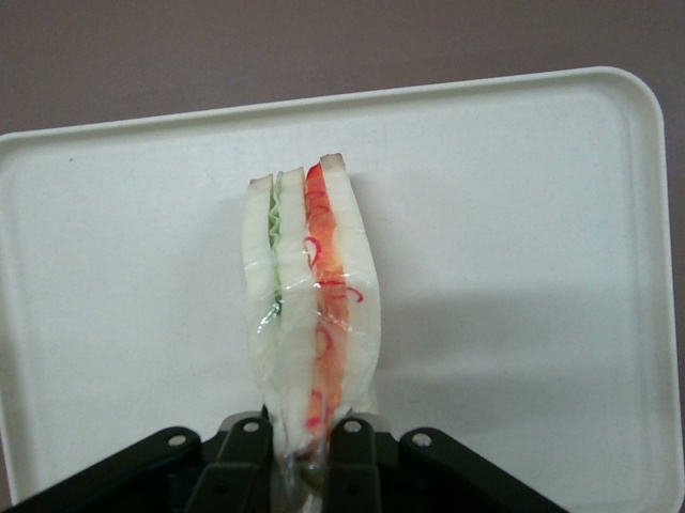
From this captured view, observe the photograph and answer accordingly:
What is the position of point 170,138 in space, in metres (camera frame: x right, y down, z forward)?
(-0.098, -0.070, 0.233)

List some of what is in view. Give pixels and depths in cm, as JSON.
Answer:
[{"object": "sandwich", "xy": [308, 310], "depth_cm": 14.2}, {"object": "cream tray", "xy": [514, 268], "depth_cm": 23.5}]

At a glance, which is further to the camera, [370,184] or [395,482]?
[370,184]

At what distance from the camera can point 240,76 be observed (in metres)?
0.232

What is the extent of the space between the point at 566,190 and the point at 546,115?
0.043 meters

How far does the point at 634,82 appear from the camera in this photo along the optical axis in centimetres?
22.3

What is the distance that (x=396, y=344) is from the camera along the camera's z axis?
237 millimetres

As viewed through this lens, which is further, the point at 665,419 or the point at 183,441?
the point at 665,419

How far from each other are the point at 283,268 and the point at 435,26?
17.1 centimetres

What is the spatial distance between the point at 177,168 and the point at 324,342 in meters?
0.153

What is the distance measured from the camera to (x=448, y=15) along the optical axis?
9.03 inches

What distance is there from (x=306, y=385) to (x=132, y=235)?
0.161 metres

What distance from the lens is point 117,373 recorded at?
241 mm

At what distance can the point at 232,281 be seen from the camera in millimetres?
237

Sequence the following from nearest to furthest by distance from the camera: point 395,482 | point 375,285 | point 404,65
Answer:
point 395,482 → point 375,285 → point 404,65

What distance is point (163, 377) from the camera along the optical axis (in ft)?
0.790

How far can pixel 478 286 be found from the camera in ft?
0.772

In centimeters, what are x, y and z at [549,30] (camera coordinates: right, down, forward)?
(11.4, -12.9, 23.0)
